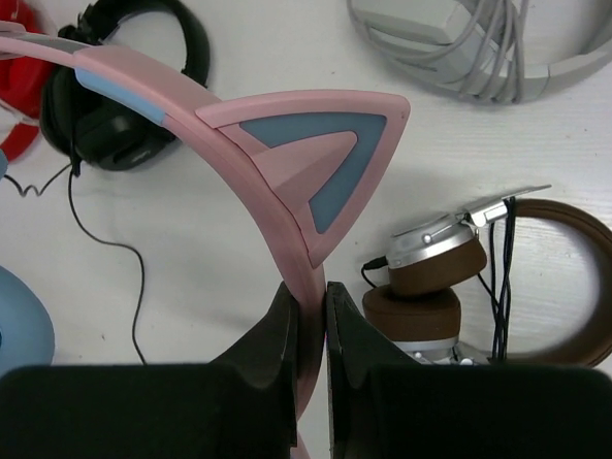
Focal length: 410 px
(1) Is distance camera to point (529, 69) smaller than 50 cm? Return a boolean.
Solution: true
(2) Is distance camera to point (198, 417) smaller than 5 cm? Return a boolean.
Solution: true
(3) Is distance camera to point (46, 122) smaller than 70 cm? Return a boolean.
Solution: true
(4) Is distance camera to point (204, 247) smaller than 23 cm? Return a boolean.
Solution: false
